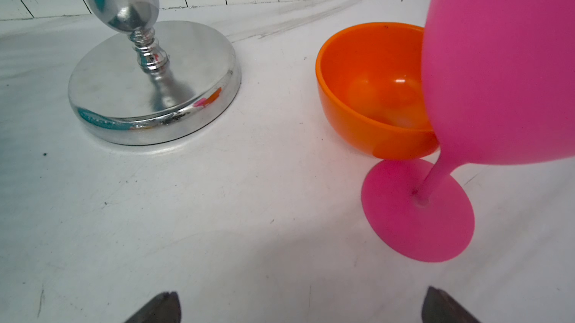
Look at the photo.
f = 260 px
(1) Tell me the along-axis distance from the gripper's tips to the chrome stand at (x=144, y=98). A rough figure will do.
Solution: Approx. 14 cm.
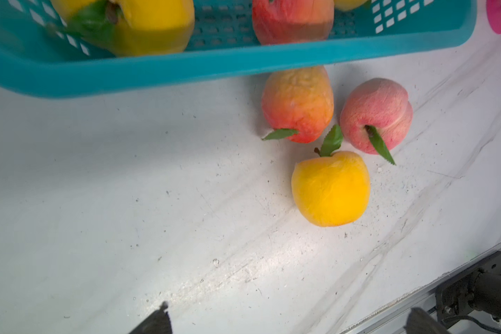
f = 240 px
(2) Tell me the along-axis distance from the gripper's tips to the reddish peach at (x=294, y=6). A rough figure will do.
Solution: Approx. 16 cm.
